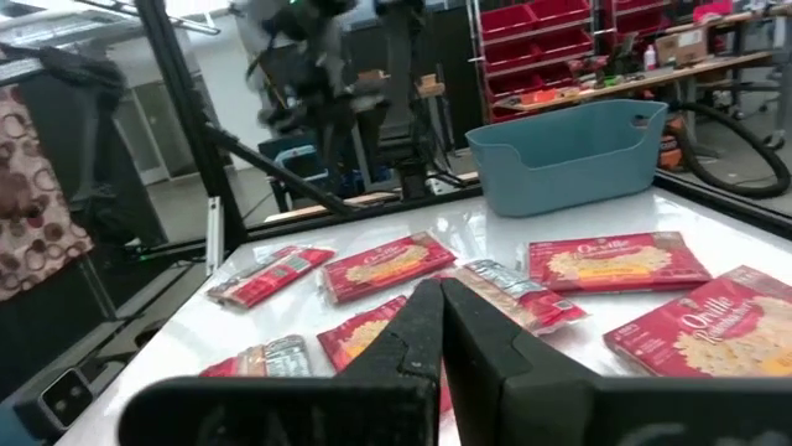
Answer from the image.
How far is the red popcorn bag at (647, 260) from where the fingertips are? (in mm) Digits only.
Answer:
372
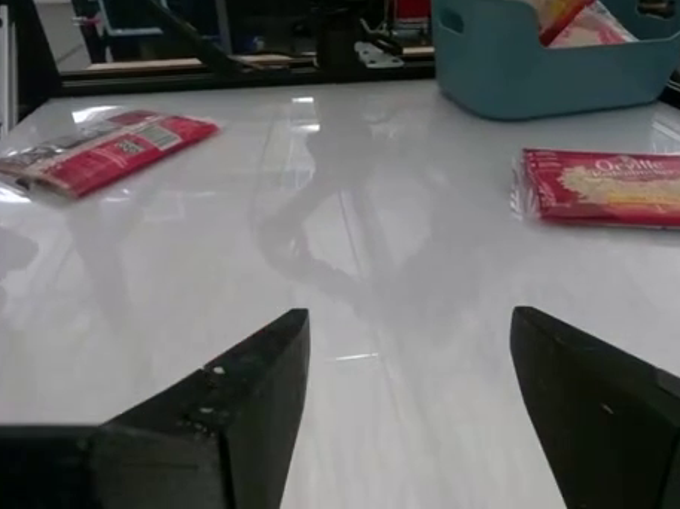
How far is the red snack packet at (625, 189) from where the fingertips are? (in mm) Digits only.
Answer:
305
